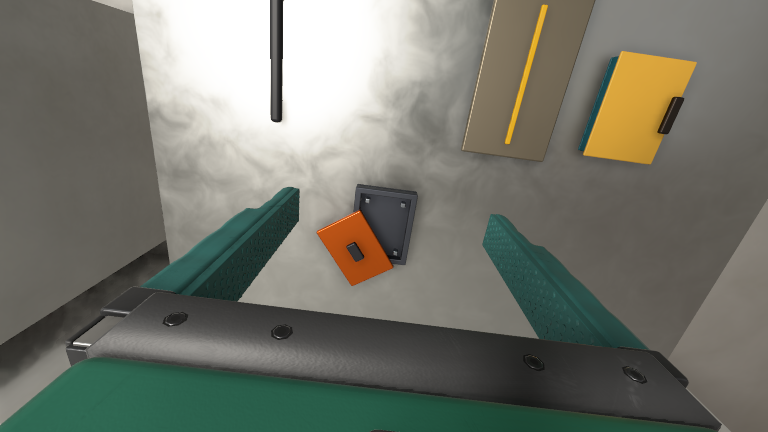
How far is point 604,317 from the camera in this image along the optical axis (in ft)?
0.357

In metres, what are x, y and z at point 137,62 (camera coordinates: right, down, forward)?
(-0.861, -0.536, 1.061)

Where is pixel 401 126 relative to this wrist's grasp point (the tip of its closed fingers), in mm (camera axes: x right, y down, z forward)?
(20, -138, 257)

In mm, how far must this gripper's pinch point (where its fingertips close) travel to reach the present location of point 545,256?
95

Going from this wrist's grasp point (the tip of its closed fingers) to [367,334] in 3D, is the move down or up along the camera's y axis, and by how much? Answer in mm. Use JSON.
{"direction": "down", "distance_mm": 27}

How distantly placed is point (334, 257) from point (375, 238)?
0.259 feet

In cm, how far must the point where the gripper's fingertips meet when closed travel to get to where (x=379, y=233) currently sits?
31.6

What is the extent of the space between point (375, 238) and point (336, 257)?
0.249 ft

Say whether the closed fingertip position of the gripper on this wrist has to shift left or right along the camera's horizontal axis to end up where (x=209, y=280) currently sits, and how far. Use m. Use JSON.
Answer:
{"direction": "left", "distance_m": 0.065}

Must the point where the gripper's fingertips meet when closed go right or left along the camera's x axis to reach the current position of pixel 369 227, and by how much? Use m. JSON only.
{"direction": "left", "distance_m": 0.030}

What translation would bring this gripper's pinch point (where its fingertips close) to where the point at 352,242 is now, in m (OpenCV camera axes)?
(-0.059, 0.043, 0.294)

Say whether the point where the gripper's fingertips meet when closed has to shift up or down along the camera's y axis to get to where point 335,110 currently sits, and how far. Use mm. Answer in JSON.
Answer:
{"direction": "up", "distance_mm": 160}

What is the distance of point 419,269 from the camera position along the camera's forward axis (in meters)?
0.556

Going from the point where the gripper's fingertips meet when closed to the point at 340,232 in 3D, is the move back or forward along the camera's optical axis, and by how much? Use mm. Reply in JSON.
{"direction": "forward", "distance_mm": 291}

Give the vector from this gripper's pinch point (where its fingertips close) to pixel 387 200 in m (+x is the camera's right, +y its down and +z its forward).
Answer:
(-0.001, -0.026, 0.293)

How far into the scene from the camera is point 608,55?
1.397 ft

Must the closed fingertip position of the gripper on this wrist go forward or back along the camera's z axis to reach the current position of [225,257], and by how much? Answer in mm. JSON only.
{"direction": "back", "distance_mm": 94}

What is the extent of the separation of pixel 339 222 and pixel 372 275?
0.112 m

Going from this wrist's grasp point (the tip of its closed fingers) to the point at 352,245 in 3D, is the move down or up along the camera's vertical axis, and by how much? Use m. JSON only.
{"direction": "down", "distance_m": 0.048}

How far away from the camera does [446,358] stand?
6.8 cm
